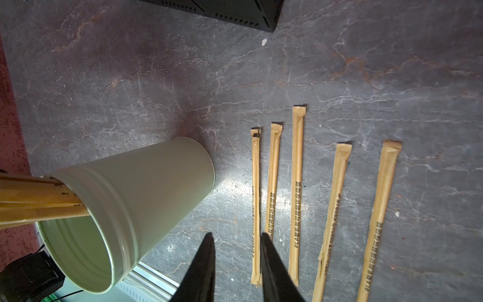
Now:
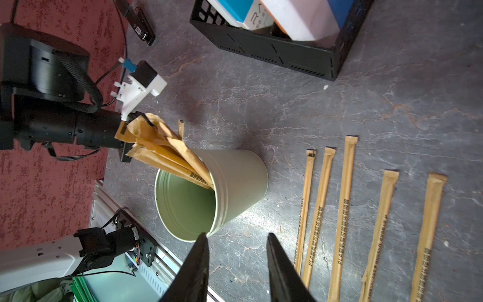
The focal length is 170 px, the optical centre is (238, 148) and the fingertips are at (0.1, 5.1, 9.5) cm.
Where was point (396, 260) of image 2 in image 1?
[350, 236]
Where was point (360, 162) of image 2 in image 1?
[310, 137]
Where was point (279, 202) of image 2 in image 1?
[229, 192]
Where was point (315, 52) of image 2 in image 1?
out of view
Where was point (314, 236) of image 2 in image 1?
[269, 224]
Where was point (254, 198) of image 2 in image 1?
[200, 196]
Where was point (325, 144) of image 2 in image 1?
[270, 119]
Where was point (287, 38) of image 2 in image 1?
out of view
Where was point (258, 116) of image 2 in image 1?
[189, 92]
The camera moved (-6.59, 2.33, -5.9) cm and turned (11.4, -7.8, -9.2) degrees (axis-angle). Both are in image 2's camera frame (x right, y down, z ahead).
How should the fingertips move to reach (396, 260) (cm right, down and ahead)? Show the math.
Same point in image 1: (350, 236)
Lens distortion: small
With the camera's turn undone = (350, 236) rotated by (-11.4, 7.8, 9.2) degrees = (386, 324)
Shift in y = 324 − 260 = 64 px
Pixels from centre = 324 − 148 = 176 px
Depth = (focal length × move down − pixels from centre × move ahead) / shift = (170 × 2.33 − 176 × (-5.9)) / 64 = (396.1 − (-1038.4)) / 64 = 1434.5 / 64 = 22.4 cm
Right of the camera ≈ 21.0 cm
Down from the camera ≈ 13.9 cm
From the fingertips = (right, down, depth) − fingertips = (21.0, 13.9, 22.4) − (0.1, 5.1, 9.5) = (20.9, 8.8, 12.9) cm
Between the fingers? no
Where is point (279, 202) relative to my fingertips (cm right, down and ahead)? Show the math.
Same point in image 1: (229, 192)
Lens distortion: small
With the camera's turn undone = (229, 192) rotated by (-11.4, 7.8, 9.2) degrees = (242, 230)
Shift in x = 242 − 279 = -37 px
Pixels from centre = 242 − 238 = 4 px
Depth = (focal length × move right − pixels from centre × move ahead) / shift = (170 × (-6.59) − 4 × (-5.9)) / (-37) = (-1120.3 − (-23.6)) / (-37) = -1096.7 / (-37) = 29.6 cm
Right of the camera ≈ 7.1 cm
Down from the camera ≈ 8.8 cm
From the fingertips = (right, down, depth) − fingertips = (7.1, 8.8, 29.6) − (0.1, 5.1, 9.5) = (7.0, 3.7, 20.1) cm
Between the fingers? no
